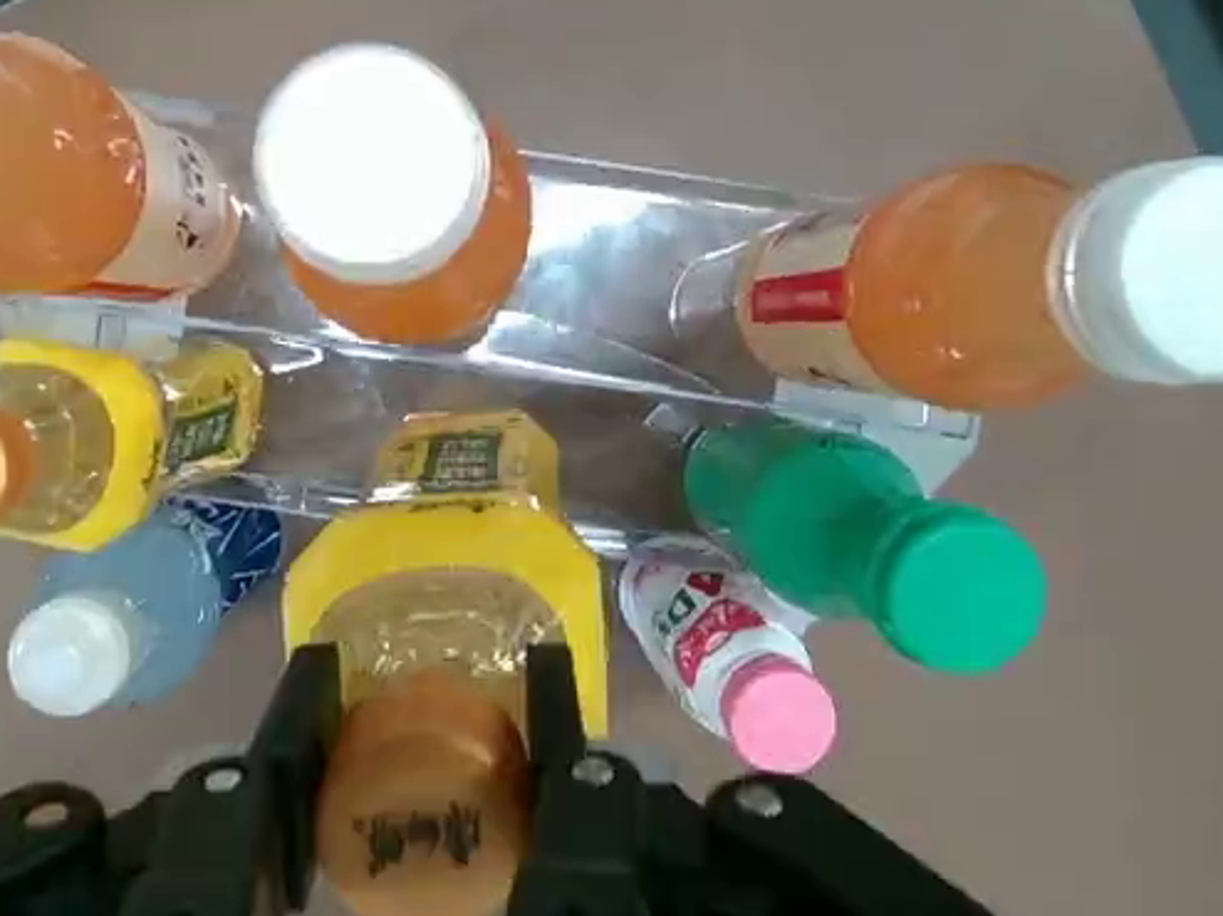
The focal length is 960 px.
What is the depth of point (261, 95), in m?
0.533
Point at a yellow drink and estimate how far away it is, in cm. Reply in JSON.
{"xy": [441, 592], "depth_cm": 16.8}
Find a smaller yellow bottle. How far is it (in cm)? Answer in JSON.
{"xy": [68, 441], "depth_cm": 25.7}
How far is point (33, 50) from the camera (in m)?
0.226
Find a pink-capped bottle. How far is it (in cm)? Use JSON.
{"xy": [736, 654], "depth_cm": 37.2}
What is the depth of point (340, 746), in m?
0.131
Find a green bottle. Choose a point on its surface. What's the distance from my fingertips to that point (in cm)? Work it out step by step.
Where the fingertips would meet: at (438, 684), depth ≈ 15.6 cm
Green bottle: at (860, 540), depth ≈ 27.8 cm
Forward = object depth - fingertip depth = 27.8 - 15.6 = 12.2 cm
Right of the fingertips ≈ 11.6 cm
Down from the fingertips ≈ 0.1 cm
Straight-line distance = √(forward² + right² + down²) = √(12.2² + 11.6² + 0.1²) = 16.8 cm
